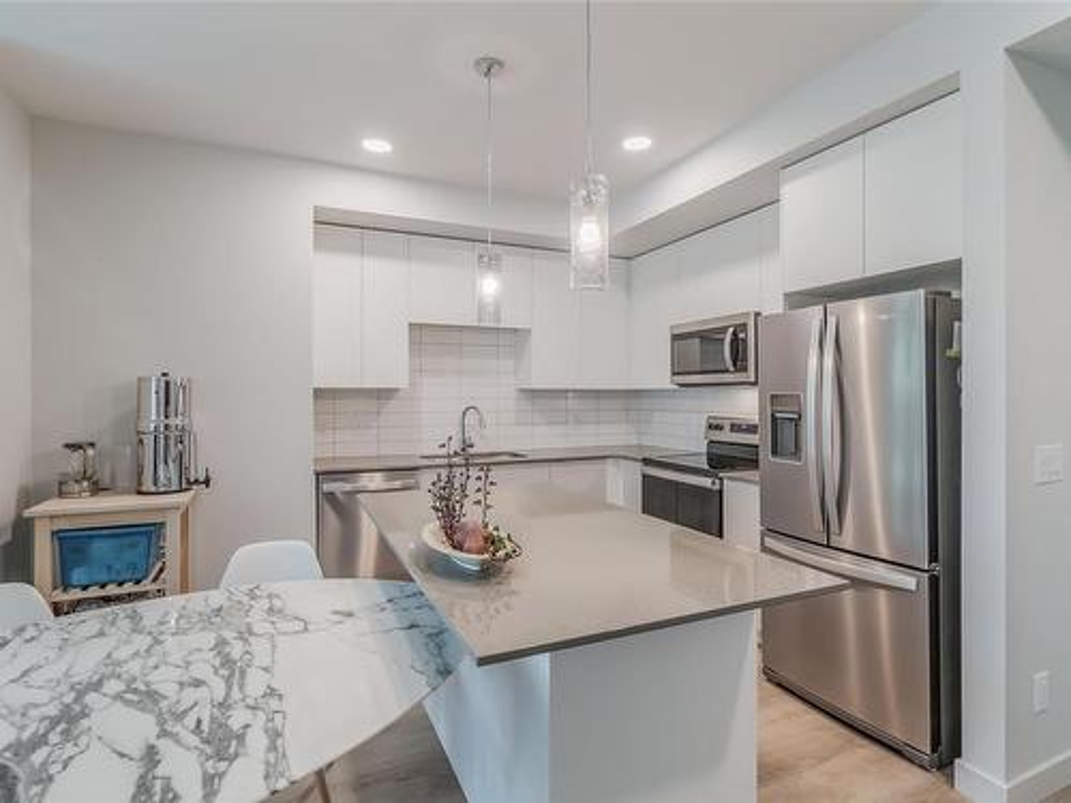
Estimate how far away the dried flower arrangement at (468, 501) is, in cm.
156.3
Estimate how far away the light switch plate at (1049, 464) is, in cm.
193.7
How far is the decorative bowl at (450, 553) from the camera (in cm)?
148.2
